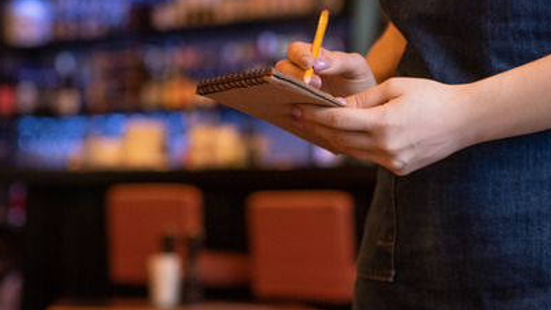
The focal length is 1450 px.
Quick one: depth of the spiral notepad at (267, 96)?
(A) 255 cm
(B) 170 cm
B

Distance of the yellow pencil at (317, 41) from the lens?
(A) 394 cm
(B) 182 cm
B

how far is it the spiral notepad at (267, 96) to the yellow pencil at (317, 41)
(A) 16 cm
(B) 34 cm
A

